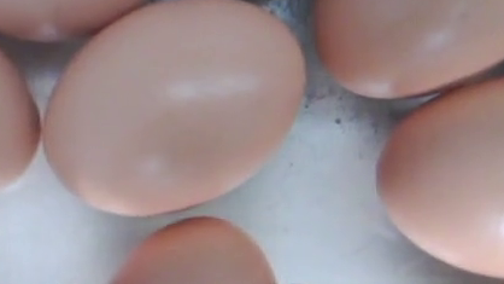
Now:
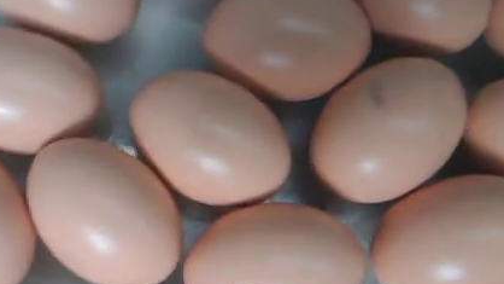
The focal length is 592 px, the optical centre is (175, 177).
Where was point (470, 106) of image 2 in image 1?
out of view
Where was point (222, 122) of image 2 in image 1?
out of view
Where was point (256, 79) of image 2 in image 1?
out of view
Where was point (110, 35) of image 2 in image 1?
out of view
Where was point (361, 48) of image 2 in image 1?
out of view
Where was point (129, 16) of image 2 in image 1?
out of view
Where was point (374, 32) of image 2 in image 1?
out of view
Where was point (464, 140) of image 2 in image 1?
out of view
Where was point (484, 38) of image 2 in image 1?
out of view
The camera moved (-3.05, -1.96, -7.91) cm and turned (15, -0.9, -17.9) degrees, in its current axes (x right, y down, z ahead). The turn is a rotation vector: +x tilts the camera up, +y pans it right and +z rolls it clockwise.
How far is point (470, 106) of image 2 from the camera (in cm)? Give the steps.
In image 1: out of view, so can't triangulate
Depth ≈ 19.8 cm
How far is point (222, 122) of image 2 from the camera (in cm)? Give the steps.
In image 1: out of view, so can't triangulate
Depth ≈ 18.7 cm
